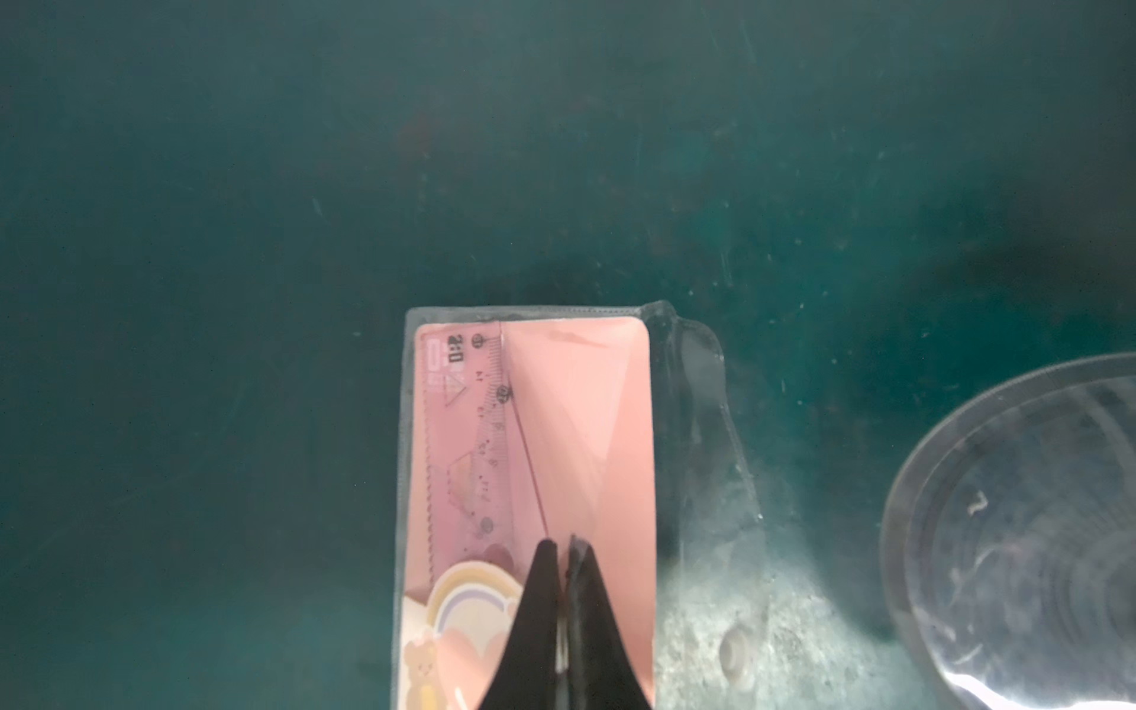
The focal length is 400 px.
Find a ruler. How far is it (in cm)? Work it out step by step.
Position in the image: (463, 368)
Opposite edges: (425, 455), (509, 450)
Size in the image = √((509 − 425)² + (455 − 450)²) = 84 px
True size ≈ 2.3 cm
Distance from the camera = focal length × true size ÷ size in the image = 400 × 2.3 ÷ 84 = 11.0 cm
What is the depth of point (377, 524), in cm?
12.7
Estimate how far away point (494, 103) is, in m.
0.139
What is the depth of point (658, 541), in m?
0.123
